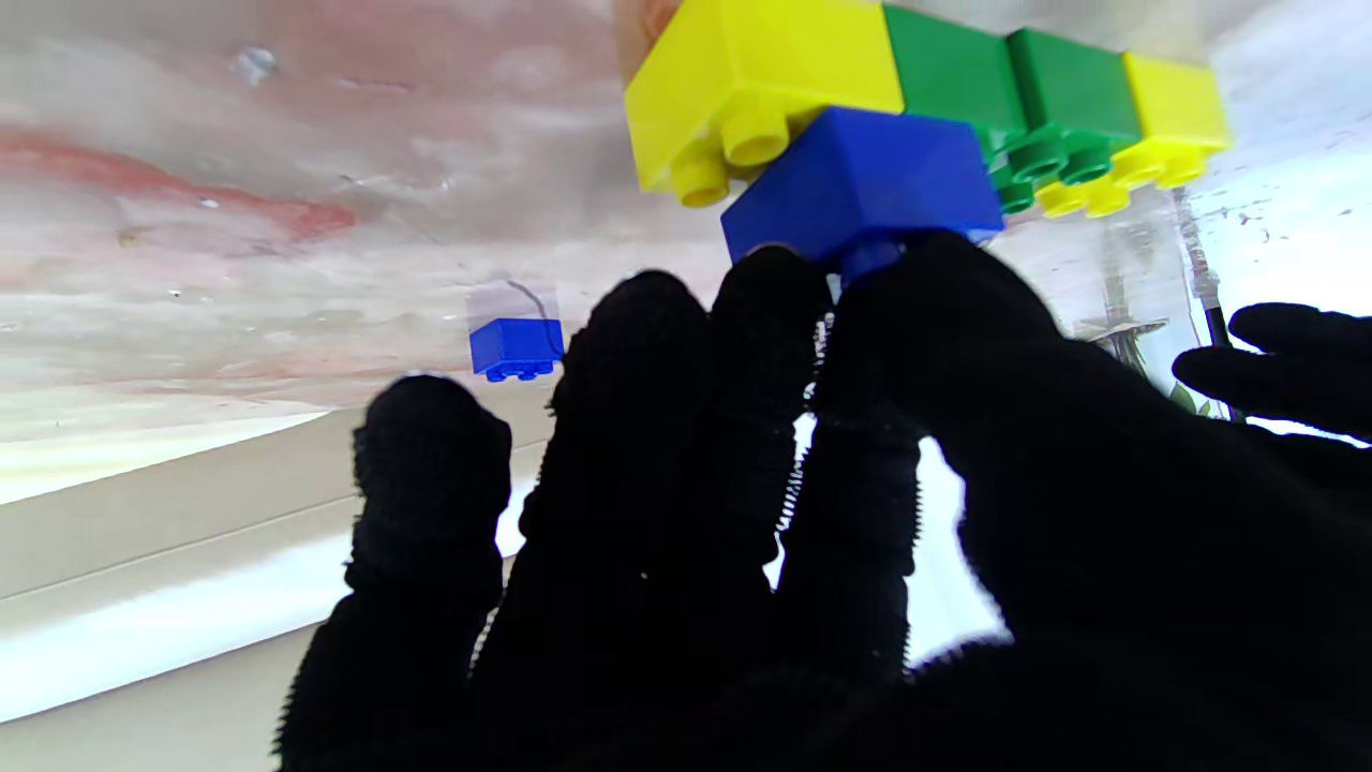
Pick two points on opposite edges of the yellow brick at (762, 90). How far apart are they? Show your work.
True span ≈ 4.3 cm
Endpoints: (628, 114), (896, 68)
Span in the image = sqrt((896 - 628)^2 + (114 - 68)^2) = 272 px
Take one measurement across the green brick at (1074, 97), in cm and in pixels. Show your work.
True span ≈ 2.7 cm
Endpoints: (1074, 42), (1075, 183)
Span in the image = sqrt((1075 - 1074)^2 + (183 - 42)^2) = 141 px
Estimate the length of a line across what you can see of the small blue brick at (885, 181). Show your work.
True span ≈ 4.4 cm
Endpoints: (725, 231), (981, 152)
Span in the image = sqrt((981 - 725)^2 + (231 - 152)^2) = 268 px
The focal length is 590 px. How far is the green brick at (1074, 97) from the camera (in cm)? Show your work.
Distance = focal length * true span / span in the image = 590 * 2.7 / 141 = 11.3 cm
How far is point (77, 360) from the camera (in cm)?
21.8
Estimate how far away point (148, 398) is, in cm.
30.7
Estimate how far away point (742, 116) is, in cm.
8.4
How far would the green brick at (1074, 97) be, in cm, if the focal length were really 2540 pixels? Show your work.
Distance = focal length * true span / span in the image = 2540 * 2.7 / 141 = 48.6 cm
